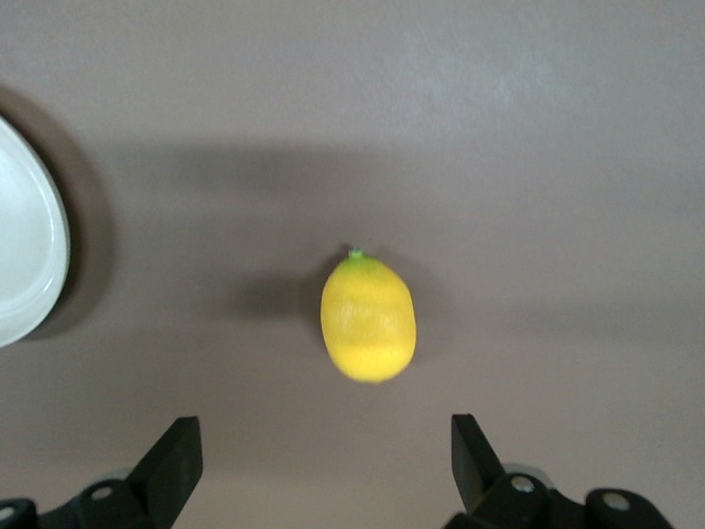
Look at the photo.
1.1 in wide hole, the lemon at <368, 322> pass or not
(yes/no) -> No
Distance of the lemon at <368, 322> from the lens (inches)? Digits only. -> 10.3
